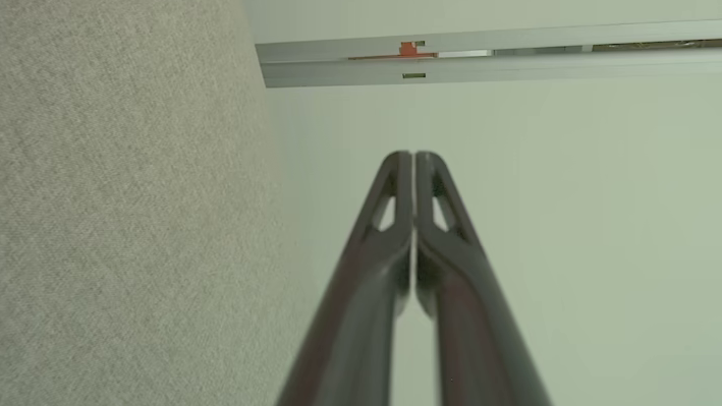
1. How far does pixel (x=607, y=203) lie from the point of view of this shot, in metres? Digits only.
0.823
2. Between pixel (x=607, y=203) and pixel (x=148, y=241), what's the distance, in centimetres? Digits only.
77.5
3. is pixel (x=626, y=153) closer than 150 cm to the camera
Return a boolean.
true
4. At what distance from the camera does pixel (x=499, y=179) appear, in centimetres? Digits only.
82.1
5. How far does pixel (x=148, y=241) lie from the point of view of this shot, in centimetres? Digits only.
25.4
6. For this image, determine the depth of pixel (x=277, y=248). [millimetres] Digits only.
447
